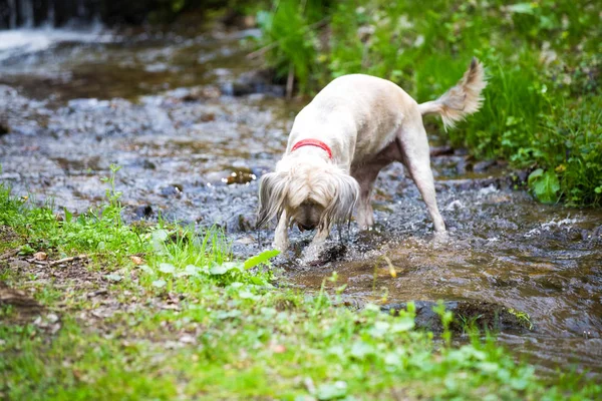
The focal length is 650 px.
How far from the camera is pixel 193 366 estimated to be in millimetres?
2959

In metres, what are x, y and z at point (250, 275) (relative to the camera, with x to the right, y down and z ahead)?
(-0.34, 0.50, 4.30)

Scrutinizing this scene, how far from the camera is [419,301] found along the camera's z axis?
13.3ft

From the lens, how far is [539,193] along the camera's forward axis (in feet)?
21.2

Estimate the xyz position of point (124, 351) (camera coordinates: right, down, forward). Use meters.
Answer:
(-0.85, 0.73, 3.12)

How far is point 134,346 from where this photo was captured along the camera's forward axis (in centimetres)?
316

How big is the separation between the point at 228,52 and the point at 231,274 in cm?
1115

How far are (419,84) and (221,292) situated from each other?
564 centimetres

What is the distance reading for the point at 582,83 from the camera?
306 inches

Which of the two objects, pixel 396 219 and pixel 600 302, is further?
pixel 396 219

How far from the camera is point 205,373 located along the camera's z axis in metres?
2.88

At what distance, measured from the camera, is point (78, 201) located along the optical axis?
6375 mm

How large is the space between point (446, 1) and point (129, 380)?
9088 mm

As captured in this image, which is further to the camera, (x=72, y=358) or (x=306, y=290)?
(x=306, y=290)

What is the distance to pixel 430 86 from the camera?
8633 mm

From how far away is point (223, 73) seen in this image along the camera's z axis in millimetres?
12617

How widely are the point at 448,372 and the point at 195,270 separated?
1825 mm

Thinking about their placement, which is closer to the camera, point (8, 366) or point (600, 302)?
point (8, 366)

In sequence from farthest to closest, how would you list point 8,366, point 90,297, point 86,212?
1. point 86,212
2. point 90,297
3. point 8,366

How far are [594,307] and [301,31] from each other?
26.5 ft

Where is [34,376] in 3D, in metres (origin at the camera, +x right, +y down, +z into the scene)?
(-1.18, 0.78, 2.86)

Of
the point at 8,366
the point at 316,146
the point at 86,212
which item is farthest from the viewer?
the point at 86,212

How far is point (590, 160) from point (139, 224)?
4.21m
